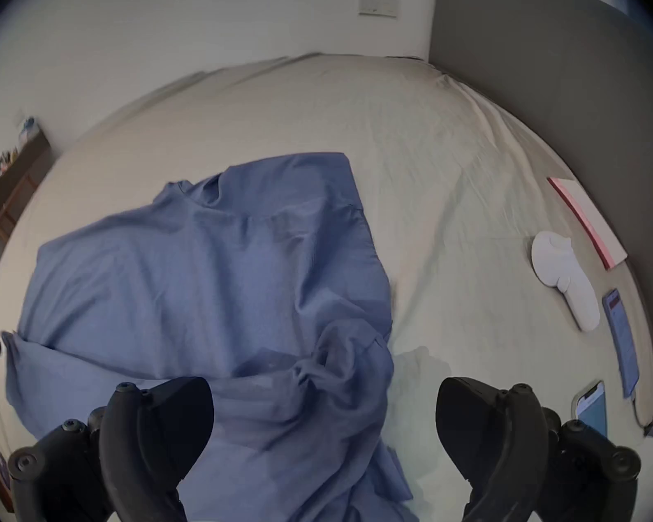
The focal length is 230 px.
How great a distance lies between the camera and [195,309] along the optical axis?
189 millimetres

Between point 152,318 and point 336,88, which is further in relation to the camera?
point 336,88

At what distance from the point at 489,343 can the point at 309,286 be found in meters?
0.167

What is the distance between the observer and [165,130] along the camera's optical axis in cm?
41.6

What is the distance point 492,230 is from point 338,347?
22.6 centimetres

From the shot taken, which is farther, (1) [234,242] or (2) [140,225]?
(2) [140,225]

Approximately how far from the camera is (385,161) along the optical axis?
0.963 feet

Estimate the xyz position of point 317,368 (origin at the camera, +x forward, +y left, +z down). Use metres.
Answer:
(0.152, 0.006, 0.075)

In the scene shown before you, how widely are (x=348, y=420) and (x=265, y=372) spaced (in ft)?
0.230

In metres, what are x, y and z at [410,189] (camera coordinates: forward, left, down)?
(0.263, -0.101, -0.087)

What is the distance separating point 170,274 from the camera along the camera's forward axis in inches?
8.23

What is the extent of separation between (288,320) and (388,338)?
8.2cm

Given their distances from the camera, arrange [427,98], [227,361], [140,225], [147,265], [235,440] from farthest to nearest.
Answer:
1. [427,98]
2. [140,225]
3. [147,265]
4. [227,361]
5. [235,440]

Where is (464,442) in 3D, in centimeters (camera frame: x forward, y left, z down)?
(5.8, -5.1, 6.5)

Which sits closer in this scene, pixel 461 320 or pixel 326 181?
pixel 461 320

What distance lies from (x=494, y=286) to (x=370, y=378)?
0.157 meters

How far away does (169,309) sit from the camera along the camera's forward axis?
189 millimetres

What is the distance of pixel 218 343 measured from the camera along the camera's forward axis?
17.2 centimetres

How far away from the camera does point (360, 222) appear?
22.2 cm

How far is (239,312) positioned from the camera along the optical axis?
0.611ft

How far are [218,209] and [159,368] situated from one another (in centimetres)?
16.6

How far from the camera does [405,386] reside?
0.153 meters

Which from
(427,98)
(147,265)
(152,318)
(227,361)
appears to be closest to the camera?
(227,361)
